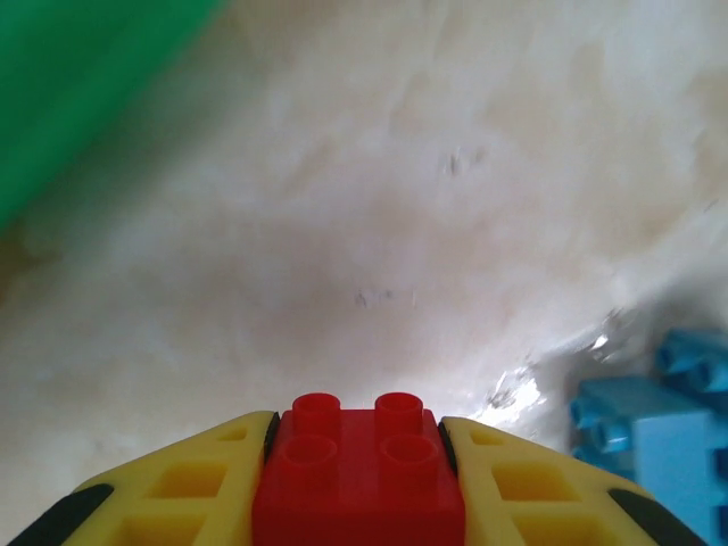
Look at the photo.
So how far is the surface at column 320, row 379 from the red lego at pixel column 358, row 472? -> 8cm
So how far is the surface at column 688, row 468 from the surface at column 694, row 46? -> 12cm
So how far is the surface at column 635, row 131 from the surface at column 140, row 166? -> 16cm
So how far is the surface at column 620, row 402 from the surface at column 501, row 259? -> 5cm
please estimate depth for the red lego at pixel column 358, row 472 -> 7cm
